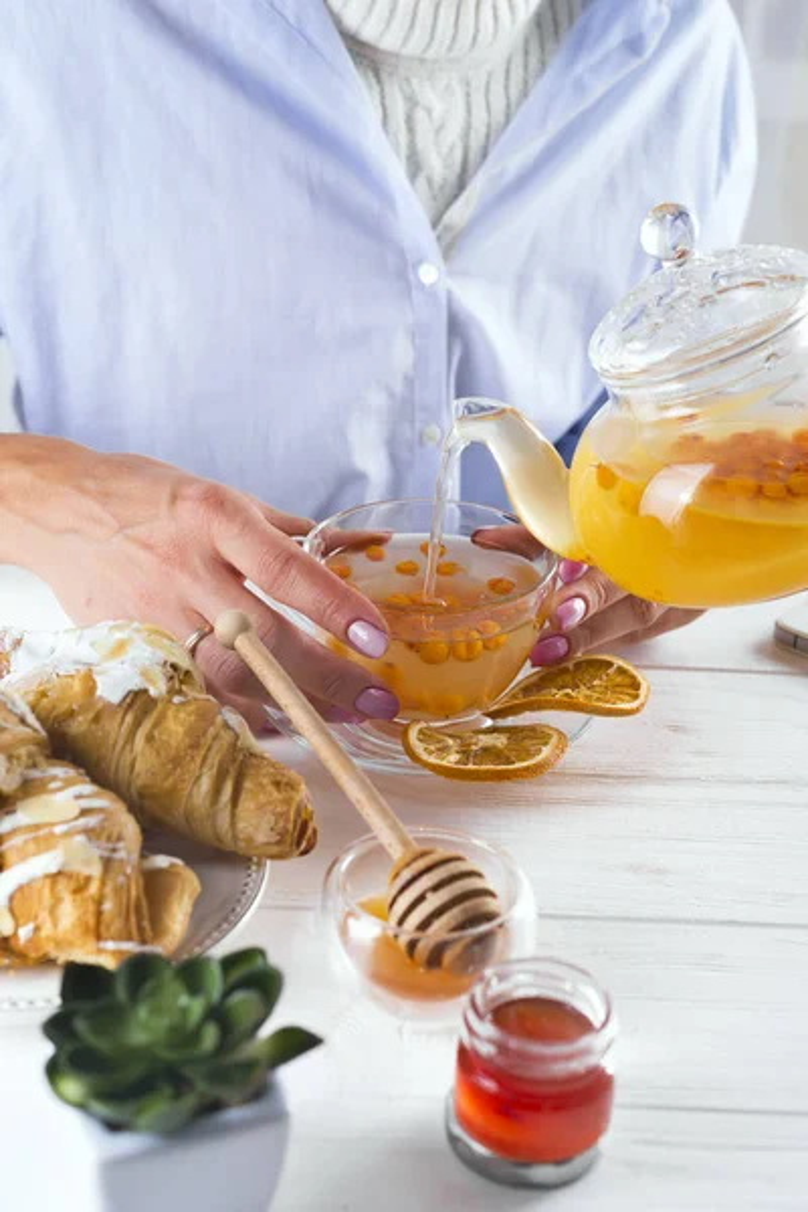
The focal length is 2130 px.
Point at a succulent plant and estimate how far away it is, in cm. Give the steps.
Position in the image: (168, 1039)
Opposite edges: (51, 1057), (318, 1037)
Size in the image = √((318 - 51)² + (1057 - 1037)²) = 268 px
Physical size ≈ 7.6 cm
Distance = focal length × physical size / size in the image = 2130 × 7.6 / 268 = 60.4 cm
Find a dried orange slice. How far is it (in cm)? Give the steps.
Position in the image: (485, 750)
Opposite edges: (405, 750), (566, 750)
Size in the image = 566 - 405 = 161 px
Physical size ≈ 6.1 cm
Distance = focal length × physical size / size in the image = 2130 × 6.1 / 161 = 80.7 cm
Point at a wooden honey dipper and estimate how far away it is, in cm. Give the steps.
Position in the image: (417, 869)
Opposite edges: (227, 611), (481, 966)
Size in the image = √((481 - 227)² + (966 - 611)²) = 437 px
Physical size ≈ 13.7 cm
Distance = focal length × physical size / size in the image = 2130 × 13.7 / 437 = 66.8 cm
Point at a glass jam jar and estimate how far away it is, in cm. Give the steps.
Position in the image: (532, 1075)
Opposite edges: (518, 1184), (548, 960)
Size in the image = √((548 - 518)² + (1184 - 960)²) = 226 px
Physical size ≈ 6.6 cm
Distance = focal length × physical size / size in the image = 2130 × 6.6 / 226 = 62.2 cm
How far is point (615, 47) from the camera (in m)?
1.110
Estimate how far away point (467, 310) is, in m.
1.108
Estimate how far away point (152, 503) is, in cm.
87.9
